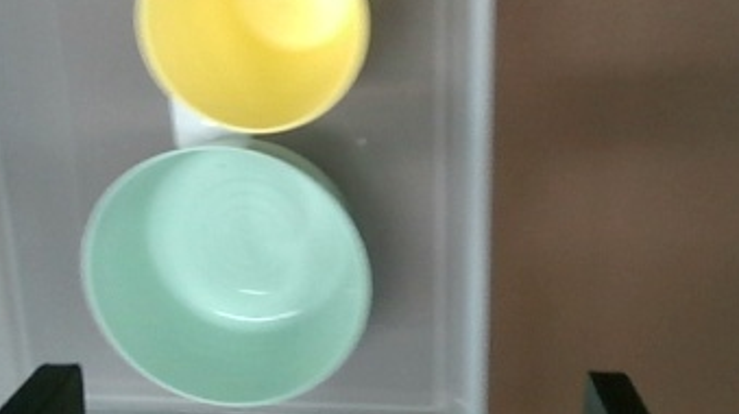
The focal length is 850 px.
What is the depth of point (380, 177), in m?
0.387
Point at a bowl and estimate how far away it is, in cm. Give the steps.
Pixel: (225, 273)
Opposite edges: (226, 144), (226, 406)
Size in the image = 406 - 144 = 262 px
Physical size: about 11.5 cm
Distance from the camera = focal length * physical size / size in the image = 850 * 11.5 / 262 = 37.3 cm
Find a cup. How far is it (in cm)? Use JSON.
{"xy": [256, 18], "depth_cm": 36.7}
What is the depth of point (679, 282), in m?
0.387
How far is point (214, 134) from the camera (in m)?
0.387
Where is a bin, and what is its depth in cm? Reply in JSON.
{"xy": [482, 3], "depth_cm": 26.5}
